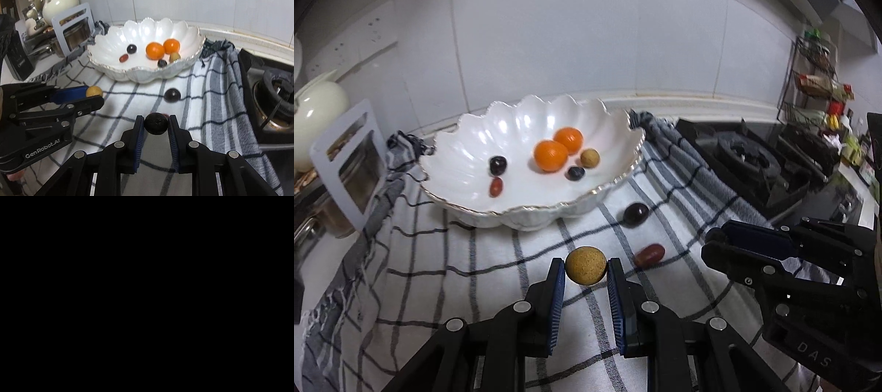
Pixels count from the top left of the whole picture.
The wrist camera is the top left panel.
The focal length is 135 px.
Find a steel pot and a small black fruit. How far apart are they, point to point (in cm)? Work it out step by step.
Steel pot: at (75, 30), depth ~ 40.5 cm
Small black fruit: at (155, 124), depth ~ 11.1 cm
Gap in the image plane ~ 37.4 cm
Depth gap = 40.5 - 11.1 = 29.4 cm
Total distance = sqrt(gap in the image plane**2 + depth gap**2) = sqrt(37.4**2 + 29.4**2) = 47.6 cm
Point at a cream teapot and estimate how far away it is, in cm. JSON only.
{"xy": [60, 2], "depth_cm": 32.0}
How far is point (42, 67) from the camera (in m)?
0.413
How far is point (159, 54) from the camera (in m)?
0.312
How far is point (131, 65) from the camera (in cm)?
32.2
